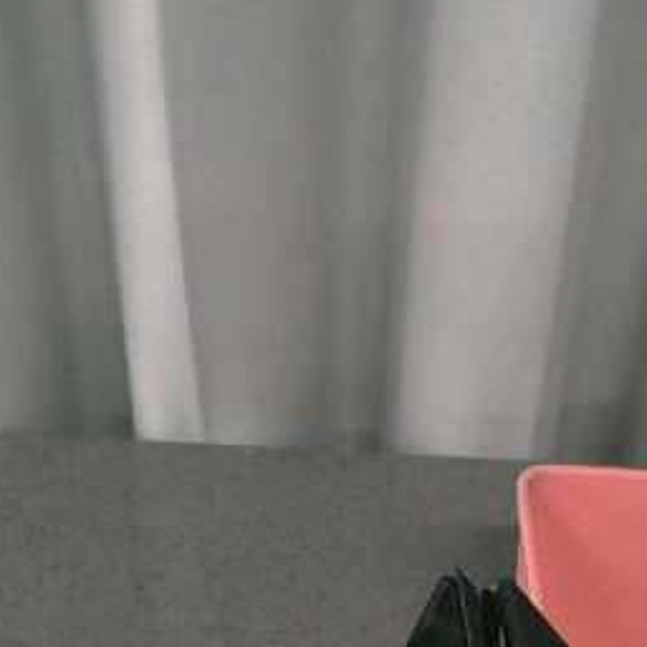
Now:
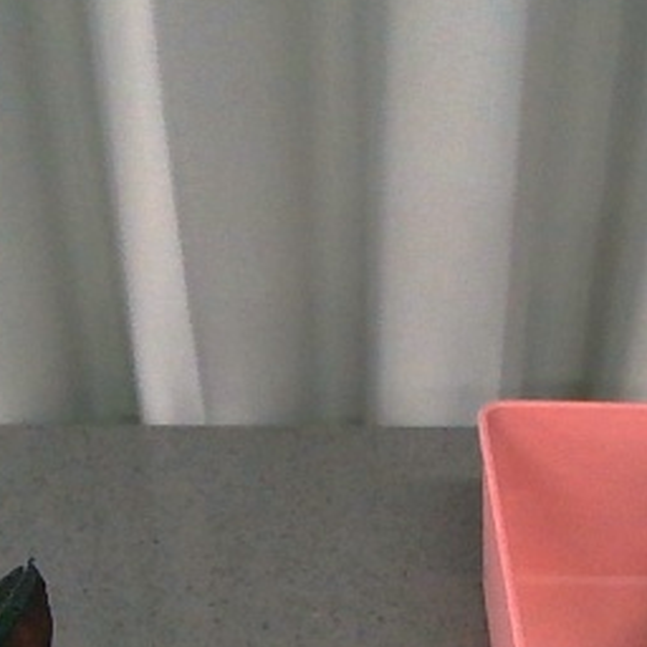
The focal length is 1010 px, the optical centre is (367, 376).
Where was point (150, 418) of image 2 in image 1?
[142, 432]
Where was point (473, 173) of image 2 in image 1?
[521, 181]
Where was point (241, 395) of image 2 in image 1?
[244, 412]
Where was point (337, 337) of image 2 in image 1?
[354, 353]
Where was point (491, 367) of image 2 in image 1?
[528, 397]
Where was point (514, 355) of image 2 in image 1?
[554, 383]
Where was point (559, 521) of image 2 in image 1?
[601, 599]
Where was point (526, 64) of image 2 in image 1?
[591, 59]
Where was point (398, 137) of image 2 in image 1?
[435, 137]
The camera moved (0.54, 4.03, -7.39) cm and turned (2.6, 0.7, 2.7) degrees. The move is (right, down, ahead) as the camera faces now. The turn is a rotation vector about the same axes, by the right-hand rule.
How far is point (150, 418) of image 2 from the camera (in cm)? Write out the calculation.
In image 1: (142, 432)
Lens distortion: small
With the camera's turn undone = (142, 432) rotated by (-2.6, -0.7, -2.7) degrees = (132, 489)
Disparity in y = 489 - 418 = 71 px
Pixels from centre = 489 - 376 = 113 px
Depth = (focal length * move down - pixels from centre * move ahead) / disparity = (1010 * 4.03 - 113 * (-7.39)) / 71 = (4070.3 - (-835.07)) / 71 = 4905.37 / 71 = 69.1 cm
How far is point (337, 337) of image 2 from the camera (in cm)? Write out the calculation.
In image 1: (354, 353)
Lens distortion: small
With the camera's turn undone = (354, 353) rotated by (-2.6, -0.7, -2.7) degrees = (342, 400)
Disparity in y = 400 - 337 = 63 px
Pixels from centre = 400 - 376 = 24 px
Depth = (focal length * move down - pixels from centre * move ahead) / disparity = (1010 * 4.03 - 24 * (-7.39)) / 63 = (4070.3 - (-177.36)) / 63 = 4247.66 / 63 = 67.4 cm
